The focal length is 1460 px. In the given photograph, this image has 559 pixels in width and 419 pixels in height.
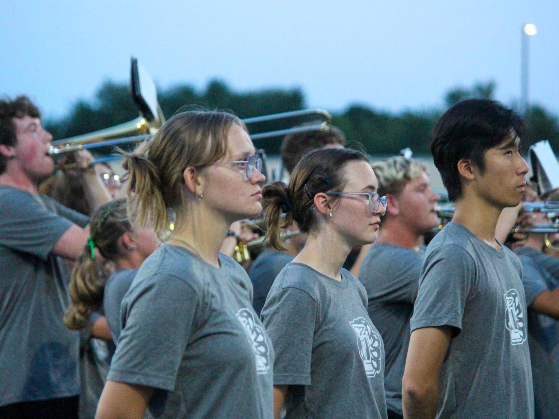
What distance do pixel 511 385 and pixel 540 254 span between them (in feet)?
17.2

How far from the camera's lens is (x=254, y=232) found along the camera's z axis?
942cm

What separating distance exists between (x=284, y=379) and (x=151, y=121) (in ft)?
16.9

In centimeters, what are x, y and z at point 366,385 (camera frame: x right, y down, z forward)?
(29, 59, 493)

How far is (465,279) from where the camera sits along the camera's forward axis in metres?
5.16

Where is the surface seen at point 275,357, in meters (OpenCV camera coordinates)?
(-0.01, 0.48, 4.74)

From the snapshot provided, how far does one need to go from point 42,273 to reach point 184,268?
14.5 ft

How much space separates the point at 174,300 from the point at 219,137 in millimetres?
720

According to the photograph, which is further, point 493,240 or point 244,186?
point 493,240

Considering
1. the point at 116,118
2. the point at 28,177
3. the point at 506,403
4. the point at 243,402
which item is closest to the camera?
the point at 243,402

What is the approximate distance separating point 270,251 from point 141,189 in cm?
461

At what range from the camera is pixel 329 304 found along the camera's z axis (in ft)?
16.5

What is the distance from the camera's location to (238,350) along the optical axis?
3.85m

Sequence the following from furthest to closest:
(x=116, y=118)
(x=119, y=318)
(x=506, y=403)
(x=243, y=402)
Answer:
(x=116, y=118)
(x=119, y=318)
(x=506, y=403)
(x=243, y=402)

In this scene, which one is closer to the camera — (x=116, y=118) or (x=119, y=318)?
(x=119, y=318)

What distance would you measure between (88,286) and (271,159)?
69.4ft

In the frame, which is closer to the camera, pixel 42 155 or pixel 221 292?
pixel 221 292

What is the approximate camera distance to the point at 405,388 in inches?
204

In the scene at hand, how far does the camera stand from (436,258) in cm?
532

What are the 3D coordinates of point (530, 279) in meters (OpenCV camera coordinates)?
(1.44, 0.40, 8.37)

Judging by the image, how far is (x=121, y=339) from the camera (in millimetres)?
3750

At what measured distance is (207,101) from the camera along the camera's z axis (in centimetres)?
4195

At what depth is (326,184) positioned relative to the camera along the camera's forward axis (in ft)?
18.2
